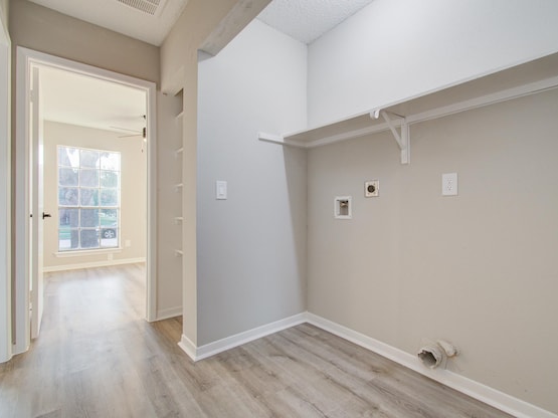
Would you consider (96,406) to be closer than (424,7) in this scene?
Yes

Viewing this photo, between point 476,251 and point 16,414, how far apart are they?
2.52 metres

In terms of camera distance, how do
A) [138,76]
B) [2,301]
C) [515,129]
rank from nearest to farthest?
[515,129], [2,301], [138,76]

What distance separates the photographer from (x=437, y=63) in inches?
69.2

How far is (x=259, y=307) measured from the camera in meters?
2.31

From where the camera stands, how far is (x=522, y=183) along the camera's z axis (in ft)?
4.44

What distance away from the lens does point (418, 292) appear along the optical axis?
177cm

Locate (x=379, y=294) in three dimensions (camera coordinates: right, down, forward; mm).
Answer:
(725, 616, 2005)

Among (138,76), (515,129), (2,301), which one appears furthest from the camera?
(138,76)

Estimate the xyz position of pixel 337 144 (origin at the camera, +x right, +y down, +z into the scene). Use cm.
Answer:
(49, -54, 233)

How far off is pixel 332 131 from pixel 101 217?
16.7 ft

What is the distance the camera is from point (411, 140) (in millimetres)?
1790

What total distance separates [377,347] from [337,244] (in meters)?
0.80

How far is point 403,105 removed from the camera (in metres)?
1.58

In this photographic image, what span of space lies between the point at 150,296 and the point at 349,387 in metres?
1.90

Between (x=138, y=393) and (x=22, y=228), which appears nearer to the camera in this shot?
(x=138, y=393)

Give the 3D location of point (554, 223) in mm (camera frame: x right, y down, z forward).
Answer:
(1280, 67, 1260)

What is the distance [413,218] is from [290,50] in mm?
1856

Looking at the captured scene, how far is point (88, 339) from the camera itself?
7.58 ft

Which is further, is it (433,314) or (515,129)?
(433,314)

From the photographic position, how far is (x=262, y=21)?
2.40 meters

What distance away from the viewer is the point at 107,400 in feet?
5.16

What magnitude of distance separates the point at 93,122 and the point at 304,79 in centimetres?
416
